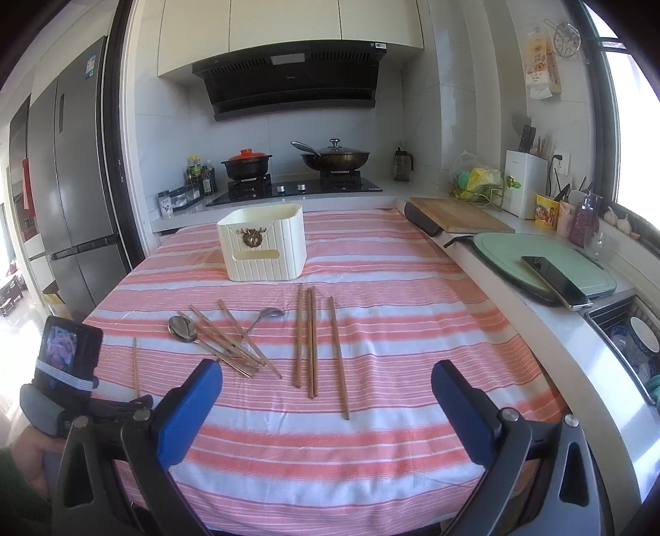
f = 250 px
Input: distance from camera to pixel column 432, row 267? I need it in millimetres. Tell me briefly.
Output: Close to 517 mm.
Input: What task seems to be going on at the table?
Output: Sorting utensils into a holder
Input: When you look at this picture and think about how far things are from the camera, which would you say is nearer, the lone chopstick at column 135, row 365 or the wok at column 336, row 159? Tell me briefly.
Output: the lone chopstick
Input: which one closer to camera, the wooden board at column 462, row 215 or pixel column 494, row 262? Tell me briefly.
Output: Pixel column 494, row 262 is in front.
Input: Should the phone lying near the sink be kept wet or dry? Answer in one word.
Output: Dry
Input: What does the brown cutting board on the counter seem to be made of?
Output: Wood
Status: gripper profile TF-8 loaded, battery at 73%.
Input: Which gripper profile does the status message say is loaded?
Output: The loaded gripper profile is TF-8.
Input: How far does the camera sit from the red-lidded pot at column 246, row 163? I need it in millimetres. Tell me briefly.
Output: The red-lidded pot at column 246, row 163 sits about 1022 mm away.
